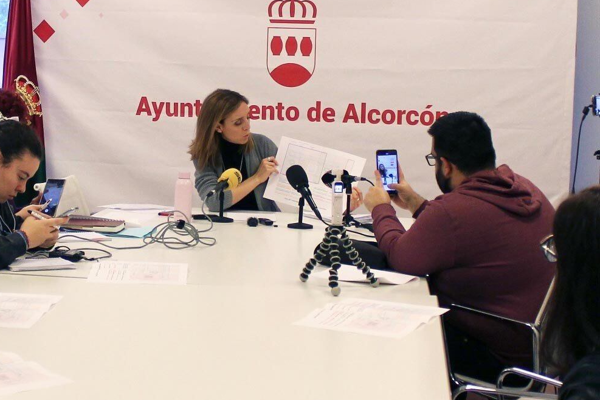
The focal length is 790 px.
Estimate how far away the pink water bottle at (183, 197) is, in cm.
329.7
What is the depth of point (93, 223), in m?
3.191
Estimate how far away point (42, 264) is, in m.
2.475
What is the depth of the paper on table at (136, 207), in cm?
393.0
